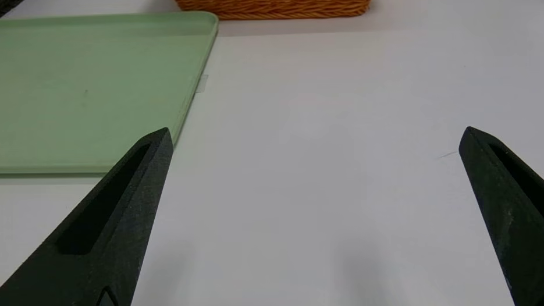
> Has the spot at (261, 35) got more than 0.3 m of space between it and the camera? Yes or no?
Yes.
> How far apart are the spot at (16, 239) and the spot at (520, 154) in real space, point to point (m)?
0.335 m.
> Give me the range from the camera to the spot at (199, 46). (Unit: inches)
16.1 in.
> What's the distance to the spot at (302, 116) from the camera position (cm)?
30.7 cm.
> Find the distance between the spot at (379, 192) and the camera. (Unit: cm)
24.1 cm.
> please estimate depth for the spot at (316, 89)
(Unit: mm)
335 mm.
